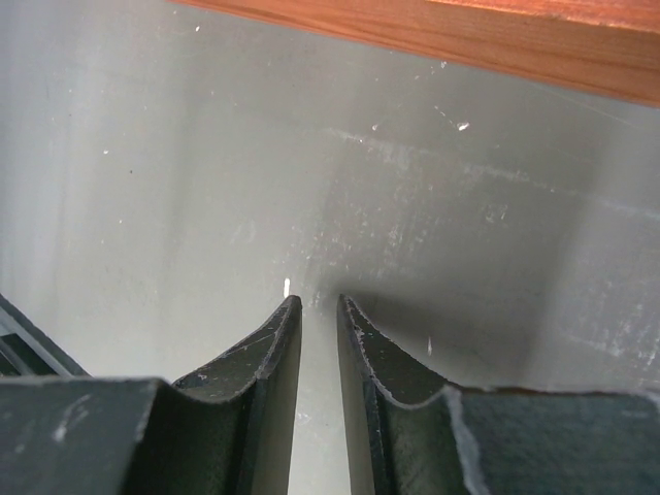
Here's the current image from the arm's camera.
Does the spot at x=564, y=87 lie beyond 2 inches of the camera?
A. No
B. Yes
B

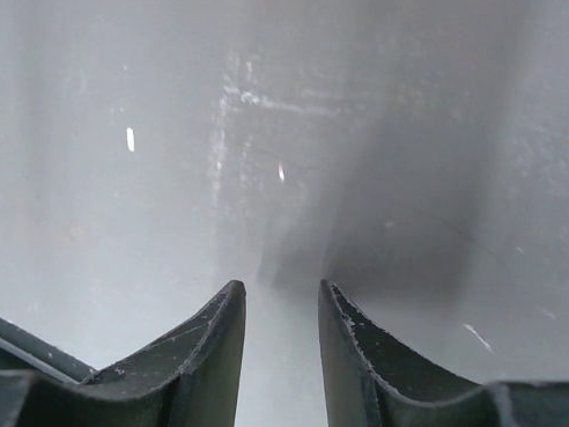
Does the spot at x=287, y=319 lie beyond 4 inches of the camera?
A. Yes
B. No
A

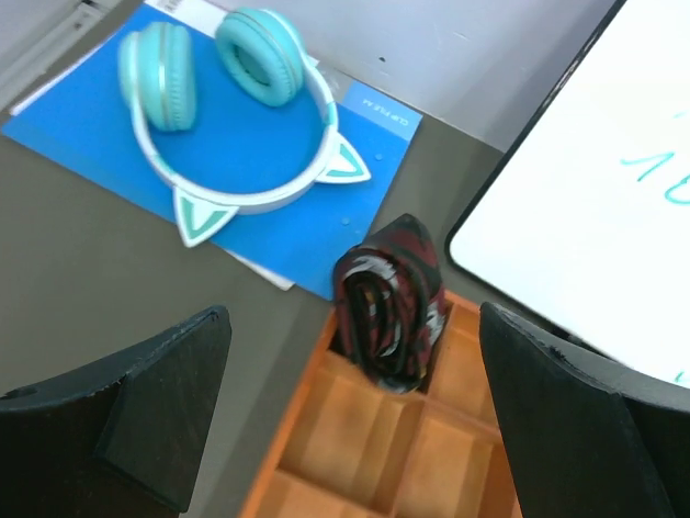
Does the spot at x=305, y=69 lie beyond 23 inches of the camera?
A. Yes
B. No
B

